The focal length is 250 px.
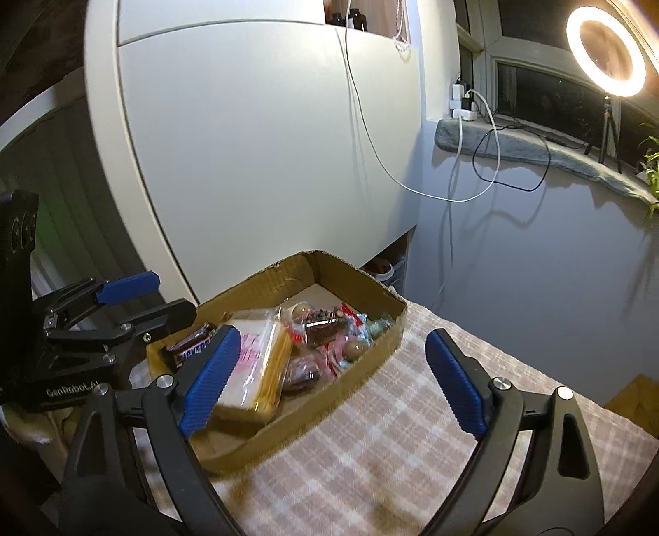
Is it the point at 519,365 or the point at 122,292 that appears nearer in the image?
the point at 122,292

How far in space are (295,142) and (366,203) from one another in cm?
23.0

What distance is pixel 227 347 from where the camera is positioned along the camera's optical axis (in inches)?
3.83

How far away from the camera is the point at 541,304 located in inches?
20.28

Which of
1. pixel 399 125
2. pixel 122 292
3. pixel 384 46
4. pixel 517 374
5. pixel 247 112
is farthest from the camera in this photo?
pixel 399 125

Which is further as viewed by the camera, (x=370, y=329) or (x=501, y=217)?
(x=501, y=217)

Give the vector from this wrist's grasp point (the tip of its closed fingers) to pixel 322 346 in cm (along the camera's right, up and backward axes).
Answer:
(-1.1, -5.6, -13.2)

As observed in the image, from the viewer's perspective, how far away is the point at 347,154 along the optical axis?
43.5cm

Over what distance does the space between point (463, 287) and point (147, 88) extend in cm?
86.5

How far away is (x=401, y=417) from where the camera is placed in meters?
0.209

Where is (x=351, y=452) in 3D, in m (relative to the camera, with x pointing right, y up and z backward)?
(0.018, -0.178, -0.185)

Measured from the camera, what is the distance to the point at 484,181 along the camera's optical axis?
52.2 cm

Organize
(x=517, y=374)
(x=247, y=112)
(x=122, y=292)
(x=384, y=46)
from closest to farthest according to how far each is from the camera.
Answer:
1. (x=122, y=292)
2. (x=517, y=374)
3. (x=247, y=112)
4. (x=384, y=46)

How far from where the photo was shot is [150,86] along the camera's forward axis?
174 mm

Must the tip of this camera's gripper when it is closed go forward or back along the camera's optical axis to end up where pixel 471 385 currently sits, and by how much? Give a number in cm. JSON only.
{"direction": "back", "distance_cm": 6.0}

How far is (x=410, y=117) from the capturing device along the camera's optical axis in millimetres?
521

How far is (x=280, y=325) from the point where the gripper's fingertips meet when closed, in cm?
12.4

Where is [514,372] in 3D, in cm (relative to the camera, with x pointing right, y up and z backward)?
(21.4, -13.0, -21.8)

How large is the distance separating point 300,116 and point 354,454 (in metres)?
0.427

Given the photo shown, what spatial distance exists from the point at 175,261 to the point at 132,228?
0.266 ft

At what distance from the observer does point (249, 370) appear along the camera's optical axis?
0.629 feet

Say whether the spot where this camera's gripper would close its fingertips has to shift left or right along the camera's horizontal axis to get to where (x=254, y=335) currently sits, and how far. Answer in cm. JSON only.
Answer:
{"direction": "left", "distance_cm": 7.3}

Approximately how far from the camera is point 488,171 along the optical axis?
1.643ft

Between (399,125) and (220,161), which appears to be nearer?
(220,161)

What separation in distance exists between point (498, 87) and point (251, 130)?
4.222 ft

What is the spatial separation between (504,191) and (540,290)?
28.5 cm

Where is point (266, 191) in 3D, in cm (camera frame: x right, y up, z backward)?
(-9.5, 10.0, -35.2)
